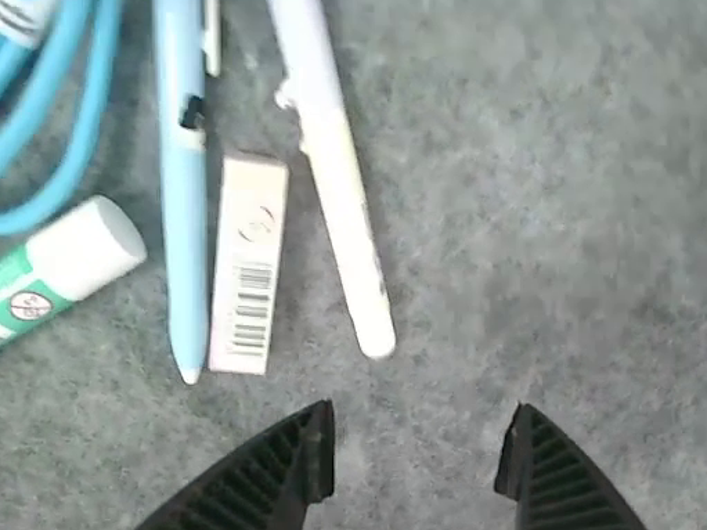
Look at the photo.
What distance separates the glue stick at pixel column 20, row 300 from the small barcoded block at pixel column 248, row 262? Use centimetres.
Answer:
5.8
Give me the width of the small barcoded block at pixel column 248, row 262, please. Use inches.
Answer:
0.6
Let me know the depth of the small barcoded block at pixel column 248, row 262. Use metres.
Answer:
0.168
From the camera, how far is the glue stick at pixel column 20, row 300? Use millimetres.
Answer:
160
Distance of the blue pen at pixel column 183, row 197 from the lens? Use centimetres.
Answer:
16.6
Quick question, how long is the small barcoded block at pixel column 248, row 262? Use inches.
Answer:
2.4
